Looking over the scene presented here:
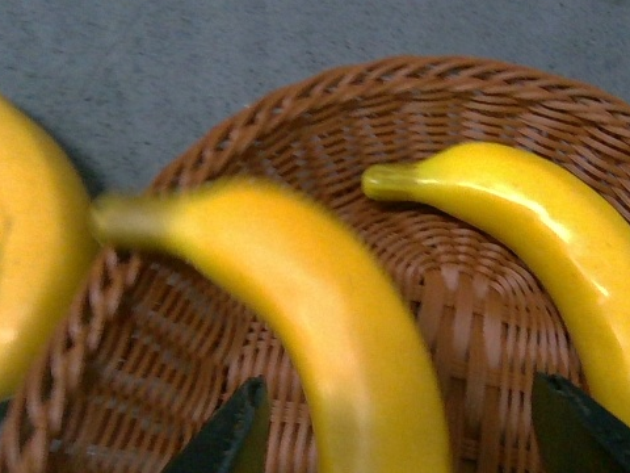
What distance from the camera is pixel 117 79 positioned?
31.0cm

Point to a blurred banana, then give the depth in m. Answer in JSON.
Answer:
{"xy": [352, 369], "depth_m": 0.135}

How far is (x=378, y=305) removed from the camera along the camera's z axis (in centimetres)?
14.6

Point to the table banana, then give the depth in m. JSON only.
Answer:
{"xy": [4, 251], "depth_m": 0.201}

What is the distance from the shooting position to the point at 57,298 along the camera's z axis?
19.5 cm

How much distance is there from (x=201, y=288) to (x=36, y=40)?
22.2 cm

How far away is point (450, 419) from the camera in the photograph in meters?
0.199

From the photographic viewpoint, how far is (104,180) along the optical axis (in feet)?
0.879

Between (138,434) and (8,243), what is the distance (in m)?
0.090

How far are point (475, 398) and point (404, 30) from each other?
9.58 inches

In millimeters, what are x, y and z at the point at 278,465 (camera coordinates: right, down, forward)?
(-13, 84, 187)

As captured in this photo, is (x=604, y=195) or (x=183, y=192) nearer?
(x=183, y=192)

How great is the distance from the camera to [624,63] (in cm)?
33.7

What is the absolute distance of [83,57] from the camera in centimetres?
32.0

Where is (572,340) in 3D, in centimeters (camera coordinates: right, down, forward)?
(10.6, 4.3, 20.6)

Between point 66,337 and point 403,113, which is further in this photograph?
point 403,113

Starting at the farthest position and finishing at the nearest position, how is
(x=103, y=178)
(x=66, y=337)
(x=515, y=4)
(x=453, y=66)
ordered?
(x=515, y=4)
(x=103, y=178)
(x=453, y=66)
(x=66, y=337)

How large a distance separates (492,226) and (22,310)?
188 mm

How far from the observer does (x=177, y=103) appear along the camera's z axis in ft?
0.987
